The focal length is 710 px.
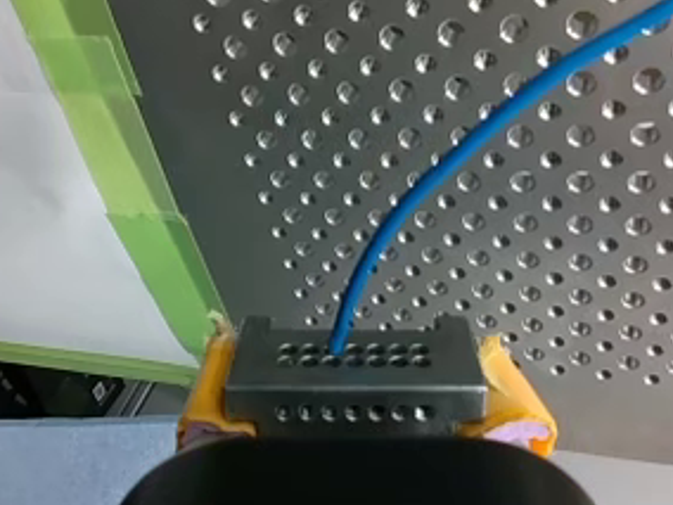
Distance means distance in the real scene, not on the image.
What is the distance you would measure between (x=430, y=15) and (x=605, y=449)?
0.249 meters

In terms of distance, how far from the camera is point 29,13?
28.4 centimetres

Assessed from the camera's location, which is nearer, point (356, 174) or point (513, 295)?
point (356, 174)

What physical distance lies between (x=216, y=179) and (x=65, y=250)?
0.127 m

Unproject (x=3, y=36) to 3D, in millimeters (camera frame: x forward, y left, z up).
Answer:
(299, 138, 89)

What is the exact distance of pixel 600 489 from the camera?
400 millimetres

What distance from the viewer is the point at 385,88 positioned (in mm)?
258

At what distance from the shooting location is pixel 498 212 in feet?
0.923

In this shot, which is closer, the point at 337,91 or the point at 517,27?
the point at 517,27

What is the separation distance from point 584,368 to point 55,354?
345 mm

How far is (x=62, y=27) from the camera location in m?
0.284

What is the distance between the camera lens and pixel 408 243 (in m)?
0.308

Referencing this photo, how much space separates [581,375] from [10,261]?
0.323 m

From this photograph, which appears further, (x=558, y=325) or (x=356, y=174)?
(x=558, y=325)

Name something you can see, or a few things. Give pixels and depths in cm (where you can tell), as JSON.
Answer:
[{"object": "perforated table", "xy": [669, 252], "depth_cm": 27.0}, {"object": "blue cable", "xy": [375, 247]}]

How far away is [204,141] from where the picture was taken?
30.3 cm

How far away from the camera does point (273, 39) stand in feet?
0.846

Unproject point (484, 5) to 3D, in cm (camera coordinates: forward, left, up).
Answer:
(22.6, -4.7, 7.8)
